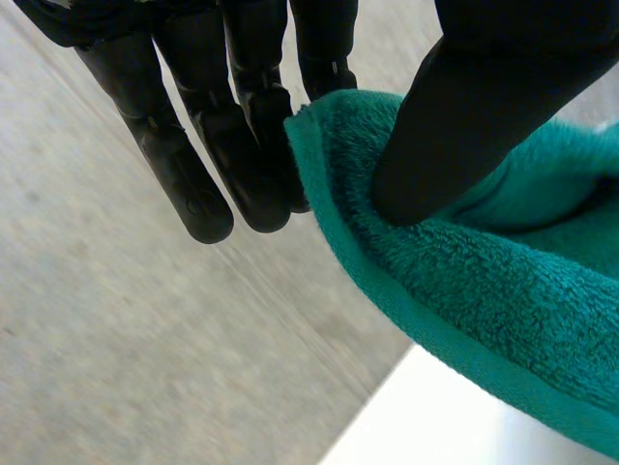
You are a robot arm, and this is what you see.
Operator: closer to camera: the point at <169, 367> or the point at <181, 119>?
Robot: The closer one is the point at <169, 367>.
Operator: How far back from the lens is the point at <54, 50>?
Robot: I'd say 19.8 inches.
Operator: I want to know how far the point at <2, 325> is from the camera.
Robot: The point at <2, 325> sits about 16.6 inches away.
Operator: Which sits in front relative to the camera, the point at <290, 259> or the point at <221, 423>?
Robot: That would be the point at <221, 423>.
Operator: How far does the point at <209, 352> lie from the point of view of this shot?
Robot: Roughly 18.8 inches from the viewpoint.
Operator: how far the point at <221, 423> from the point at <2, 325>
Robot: Straight line: 10.7 inches.
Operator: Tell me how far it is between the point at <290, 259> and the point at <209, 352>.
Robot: 6.4 inches or so.
